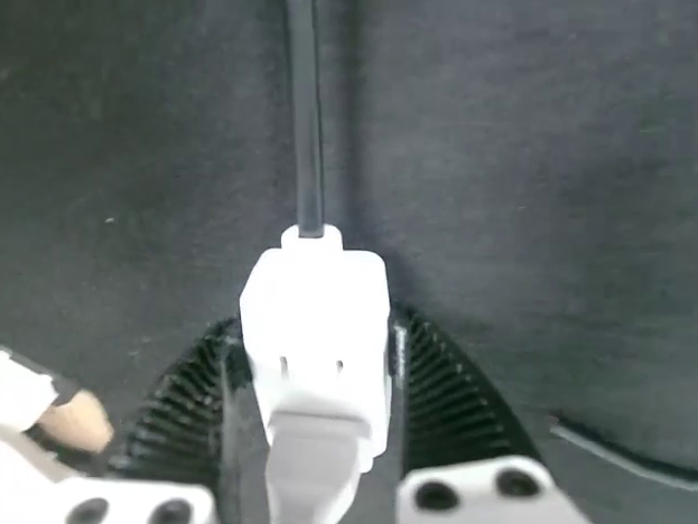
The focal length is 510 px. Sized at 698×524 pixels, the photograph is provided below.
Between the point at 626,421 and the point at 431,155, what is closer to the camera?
the point at 431,155

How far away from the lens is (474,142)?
106mm

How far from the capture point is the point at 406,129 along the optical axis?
10.8 cm

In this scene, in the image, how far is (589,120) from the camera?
10.0cm

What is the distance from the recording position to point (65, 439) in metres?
0.193

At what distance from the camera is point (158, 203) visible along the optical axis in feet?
0.423

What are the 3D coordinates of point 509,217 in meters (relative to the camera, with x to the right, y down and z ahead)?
(0.036, -0.010, 0.114)

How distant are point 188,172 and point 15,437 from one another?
100mm

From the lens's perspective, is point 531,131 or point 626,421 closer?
point 531,131

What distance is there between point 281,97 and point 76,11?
46 mm

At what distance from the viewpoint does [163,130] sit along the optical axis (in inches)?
4.63

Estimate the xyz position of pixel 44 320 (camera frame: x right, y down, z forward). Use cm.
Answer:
(-9.5, 1.8, 16.0)

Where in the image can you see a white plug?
[317,301]

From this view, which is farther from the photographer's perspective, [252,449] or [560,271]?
[252,449]

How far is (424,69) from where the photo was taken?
0.100 metres

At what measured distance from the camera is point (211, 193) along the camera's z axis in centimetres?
12.5

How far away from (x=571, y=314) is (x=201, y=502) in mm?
94

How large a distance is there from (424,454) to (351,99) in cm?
7.0
